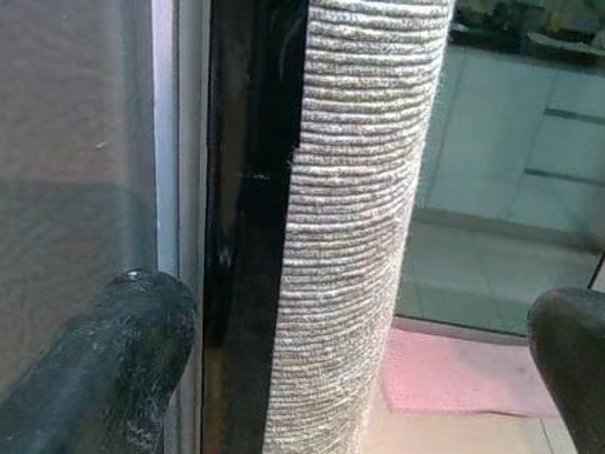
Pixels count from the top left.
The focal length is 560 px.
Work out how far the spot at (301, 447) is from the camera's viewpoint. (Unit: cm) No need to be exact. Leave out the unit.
11

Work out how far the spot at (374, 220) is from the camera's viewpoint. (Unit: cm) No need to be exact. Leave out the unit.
9

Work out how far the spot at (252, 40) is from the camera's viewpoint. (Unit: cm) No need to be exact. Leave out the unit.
7

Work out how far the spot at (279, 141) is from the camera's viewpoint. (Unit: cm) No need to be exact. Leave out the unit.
8

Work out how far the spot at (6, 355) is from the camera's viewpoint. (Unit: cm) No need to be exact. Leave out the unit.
12

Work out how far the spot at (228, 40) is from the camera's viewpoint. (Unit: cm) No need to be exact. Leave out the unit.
7

